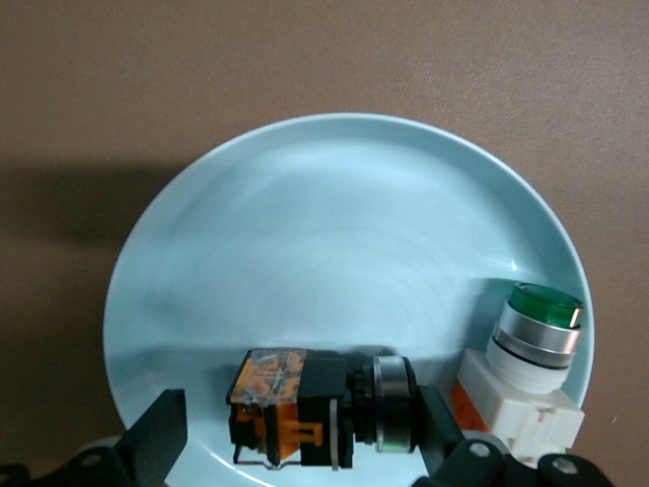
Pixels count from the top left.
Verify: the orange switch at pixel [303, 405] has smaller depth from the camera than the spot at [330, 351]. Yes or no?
Yes.

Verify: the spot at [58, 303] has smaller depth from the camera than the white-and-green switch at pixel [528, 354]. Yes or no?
No.

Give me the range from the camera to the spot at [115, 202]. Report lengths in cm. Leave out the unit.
15.2

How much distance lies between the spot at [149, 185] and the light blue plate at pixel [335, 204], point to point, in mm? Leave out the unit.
72

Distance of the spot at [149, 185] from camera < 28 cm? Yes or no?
Yes.

